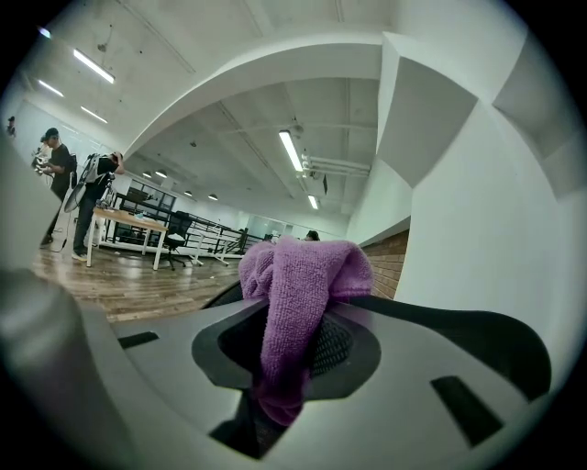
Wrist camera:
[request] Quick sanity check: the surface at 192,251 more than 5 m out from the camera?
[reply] No.
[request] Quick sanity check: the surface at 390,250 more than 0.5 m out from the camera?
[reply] Yes.
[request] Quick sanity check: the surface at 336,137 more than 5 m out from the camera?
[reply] No.
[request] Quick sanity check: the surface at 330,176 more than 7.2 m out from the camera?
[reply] No.
